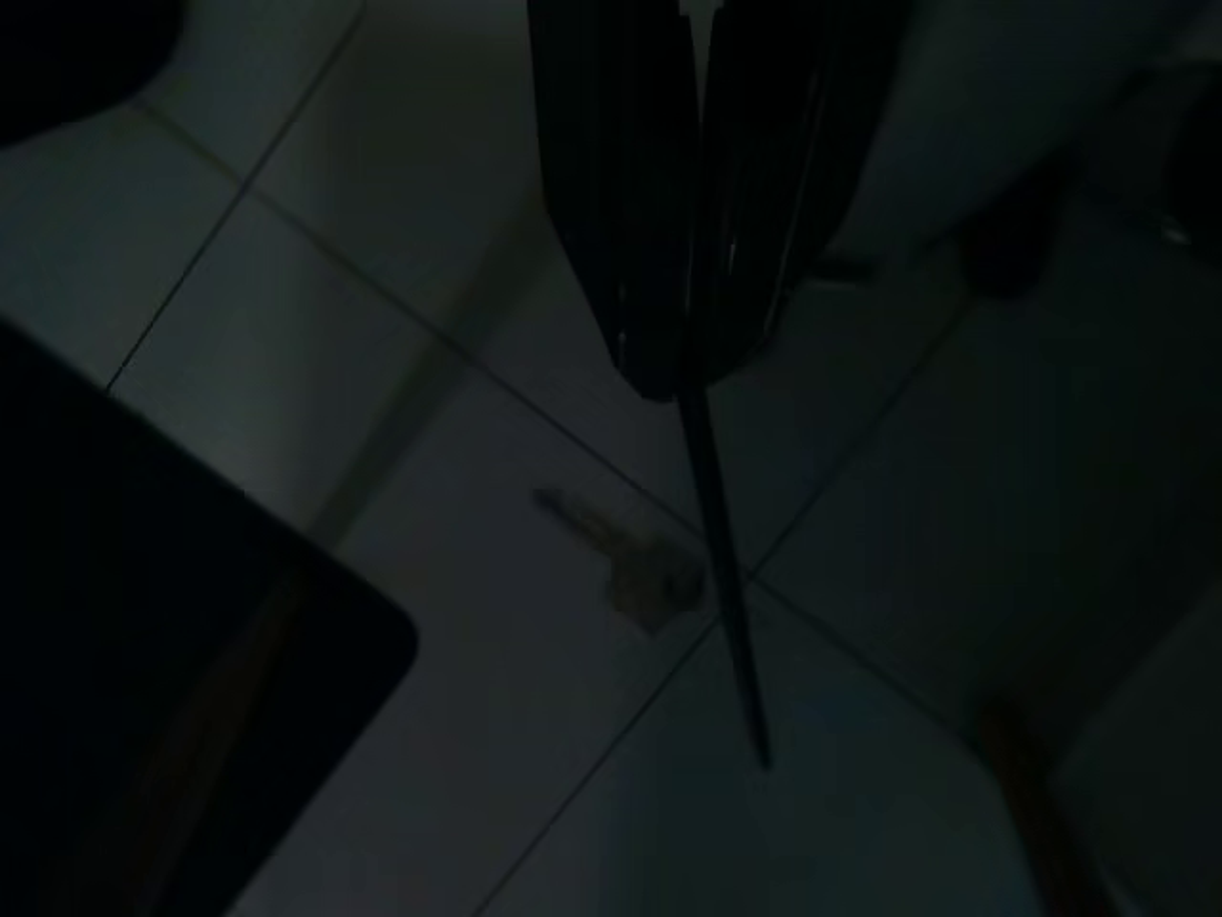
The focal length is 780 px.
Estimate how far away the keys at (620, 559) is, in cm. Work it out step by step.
Physical size: about 18.1 cm
Opposite edges: (535, 503), (693, 608)
Size in pixels = sqrt((693 - 535)^2 + (608 - 503)^2) = 190 px
Distance = focal length * physical size / size in pixels = 780 * 18.1 / 190 = 74.3 cm
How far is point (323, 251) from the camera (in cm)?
76.3
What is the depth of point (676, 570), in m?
0.735
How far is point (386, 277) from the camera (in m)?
0.757
